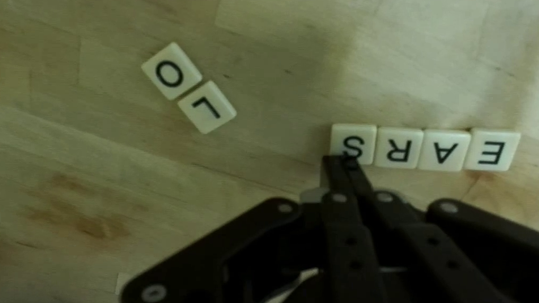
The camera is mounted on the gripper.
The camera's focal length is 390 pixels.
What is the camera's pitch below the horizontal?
~57 deg

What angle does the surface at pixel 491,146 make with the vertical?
~87 deg

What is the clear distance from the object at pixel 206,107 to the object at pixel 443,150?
~79 mm

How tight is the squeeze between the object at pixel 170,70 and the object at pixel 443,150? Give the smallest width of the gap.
~95 mm

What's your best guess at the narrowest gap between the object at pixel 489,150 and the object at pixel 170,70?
~112 mm

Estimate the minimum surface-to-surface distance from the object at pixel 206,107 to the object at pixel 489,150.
~98 mm

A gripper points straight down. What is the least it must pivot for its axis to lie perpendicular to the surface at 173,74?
~1 deg

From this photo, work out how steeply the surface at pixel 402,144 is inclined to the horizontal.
~3 deg

